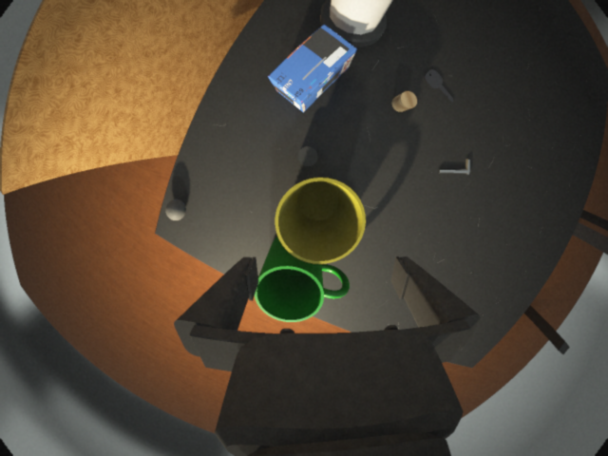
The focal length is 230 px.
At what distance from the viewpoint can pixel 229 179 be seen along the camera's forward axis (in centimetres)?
30.6

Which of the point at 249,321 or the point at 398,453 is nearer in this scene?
the point at 398,453

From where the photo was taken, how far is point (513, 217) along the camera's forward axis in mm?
305

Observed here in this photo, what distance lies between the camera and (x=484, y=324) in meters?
0.393

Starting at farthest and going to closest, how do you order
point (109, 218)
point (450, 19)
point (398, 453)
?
1. point (109, 218)
2. point (450, 19)
3. point (398, 453)

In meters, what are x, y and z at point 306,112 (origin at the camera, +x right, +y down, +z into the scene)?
(0.003, -0.150, 0.273)

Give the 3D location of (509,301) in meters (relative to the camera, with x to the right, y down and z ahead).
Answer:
(0.490, 0.175, 0.371)

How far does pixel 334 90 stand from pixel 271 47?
0.354 feet

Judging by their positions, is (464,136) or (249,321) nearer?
(464,136)

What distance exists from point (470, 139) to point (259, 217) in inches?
13.58

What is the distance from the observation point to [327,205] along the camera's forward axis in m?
0.311

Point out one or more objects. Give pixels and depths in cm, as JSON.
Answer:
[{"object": "ball", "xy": [176, 209], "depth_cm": 29.4}, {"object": "box", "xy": [313, 67], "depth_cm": 19.6}, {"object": "hex key", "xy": [456, 170], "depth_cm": 28.1}, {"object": "mug", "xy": [294, 286], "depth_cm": 32.2}, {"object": "cup", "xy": [320, 220], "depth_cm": 31.6}, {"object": "cylinder", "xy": [405, 102], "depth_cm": 23.1}]

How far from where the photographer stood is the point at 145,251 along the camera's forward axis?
1.430 meters

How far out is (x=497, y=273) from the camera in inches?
13.59

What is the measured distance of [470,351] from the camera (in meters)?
0.426

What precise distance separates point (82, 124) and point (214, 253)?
1.364ft

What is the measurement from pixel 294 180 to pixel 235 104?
0.136 m

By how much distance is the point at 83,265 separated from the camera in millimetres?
1543
